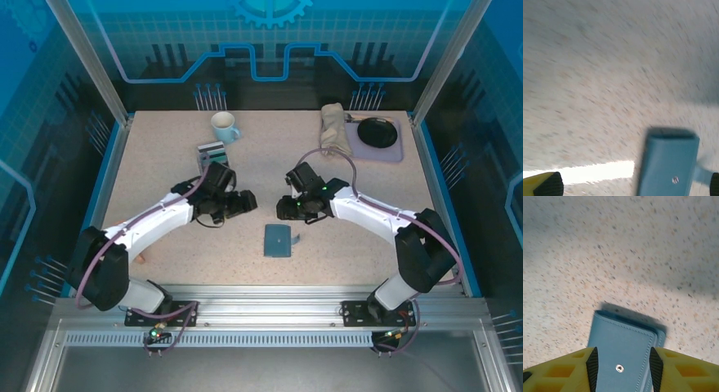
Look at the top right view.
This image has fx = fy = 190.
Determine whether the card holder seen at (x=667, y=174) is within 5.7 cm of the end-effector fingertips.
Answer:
no
